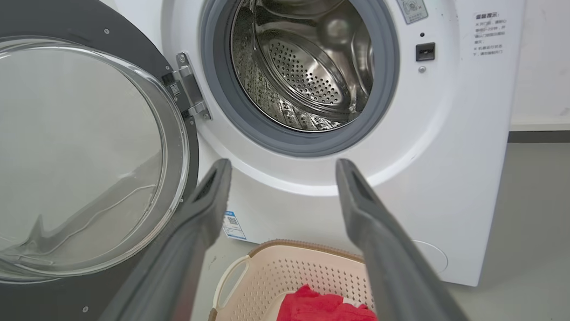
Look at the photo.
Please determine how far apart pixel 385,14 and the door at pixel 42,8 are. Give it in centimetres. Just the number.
46.1
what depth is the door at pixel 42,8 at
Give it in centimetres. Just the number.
33.3
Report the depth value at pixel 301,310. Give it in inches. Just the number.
20.2
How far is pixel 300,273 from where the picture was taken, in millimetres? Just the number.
606
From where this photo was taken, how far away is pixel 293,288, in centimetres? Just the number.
62.5
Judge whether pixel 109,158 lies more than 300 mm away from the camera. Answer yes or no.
Yes
